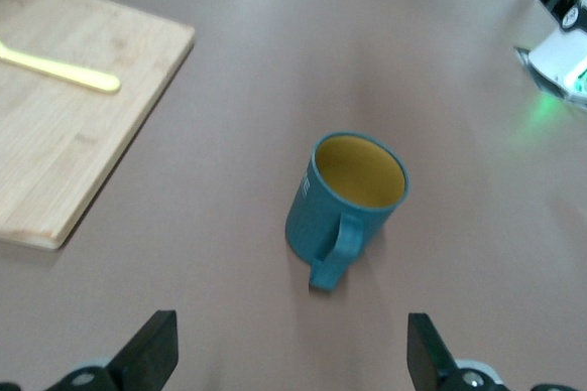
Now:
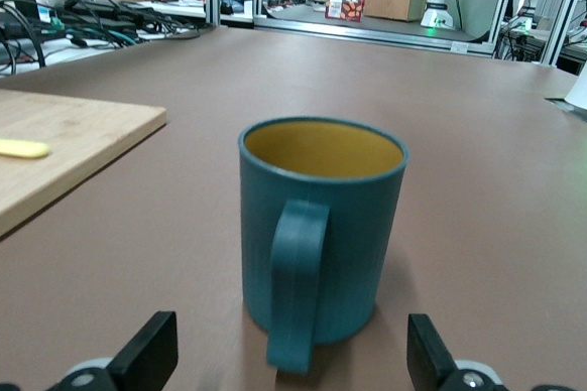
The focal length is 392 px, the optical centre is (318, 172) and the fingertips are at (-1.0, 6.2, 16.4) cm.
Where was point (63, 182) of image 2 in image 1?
[140, 120]
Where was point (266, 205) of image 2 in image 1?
[326, 209]
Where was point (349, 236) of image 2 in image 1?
[368, 230]
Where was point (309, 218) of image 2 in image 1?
[354, 228]
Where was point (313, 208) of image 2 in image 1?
[356, 220]
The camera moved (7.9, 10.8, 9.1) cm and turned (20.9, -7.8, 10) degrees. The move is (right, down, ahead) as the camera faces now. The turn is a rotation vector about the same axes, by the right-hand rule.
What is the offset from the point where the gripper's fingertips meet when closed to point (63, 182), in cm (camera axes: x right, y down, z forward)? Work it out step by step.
Same point in image 1: (140, 120)
Lens distortion: small
With the camera's turn undone = (140, 120) rotated by (-20.9, 7.8, -10) degrees = (203, 290)
Parallax in x = 203 − 63 = 140 px
Pixels from centre = 203 − 318 = -115 px
Depth = (focal length × move right − pixels from centre × move ahead) / parallax = (392 × 7.9 − (-115) × 9.1) / 140 = (3096.8 − (-1046.5)) / 140 = 4143.3 / 140 = 29.6 cm
Right of the camera ≈ -19.5 cm
Down from the camera ≈ 0.8 cm
Offset = (right, down, depth) − fingertips = (-19.5, 0.8, 29.6) − (-1.0, 6.2, 16.4) = (-18.5, -5.4, 13.2) cm
Would closing now pinch that exact spot? no
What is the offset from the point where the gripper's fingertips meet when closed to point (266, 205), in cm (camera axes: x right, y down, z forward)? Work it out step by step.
Same point in image 1: (326, 209)
Lens distortion: small
With the camera's turn undone = (326, 209) rotated by (-20.9, 7.8, -10) degrees = (405, 359)
Parallax in y = 359 − 205 = 154 px
Pixels from centre = 359 − 172 = 187 px
Depth = (focal length × move down − pixels from centre × move ahead) / parallax = (392 × 10.8 − 187 × 9.1) / 154 = (4233.6 − 1701.7) / 154 = 2531.9 / 154 = 16.4 cm
Right of the camera = (x − centre x) × depth / focal length = (266 − 318) × 16.4 / 392 = -2.2 cm
Down from the camera = (y − centre y) × depth / focal length = (205 − 172) × 16.4 / 392 = 1.4 cm
Offset = (right, down, depth) − fingertips = (-2.2, 1.4, 16.4) − (-1.0, 6.2, 16.4) = (-1.2, -4.8, 0.0) cm
Would closing now pinch that exact spot? no
